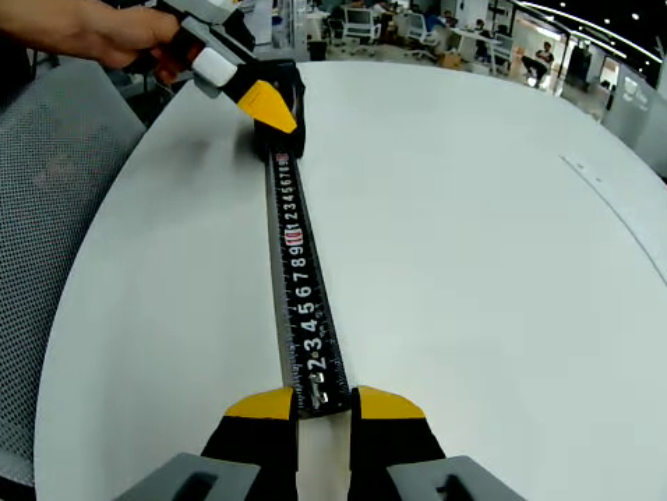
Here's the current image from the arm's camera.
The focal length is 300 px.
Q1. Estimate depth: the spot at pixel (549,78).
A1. Looks like 3.275 m.

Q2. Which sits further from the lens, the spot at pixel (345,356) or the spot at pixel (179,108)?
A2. It's the spot at pixel (179,108).

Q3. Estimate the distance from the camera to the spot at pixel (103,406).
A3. Approximately 0.107 m.

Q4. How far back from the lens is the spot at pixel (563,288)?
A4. Depth: 0.165 m.

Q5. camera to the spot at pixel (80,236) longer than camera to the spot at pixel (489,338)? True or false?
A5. true

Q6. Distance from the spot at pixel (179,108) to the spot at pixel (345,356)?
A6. It comes to 0.432 m.

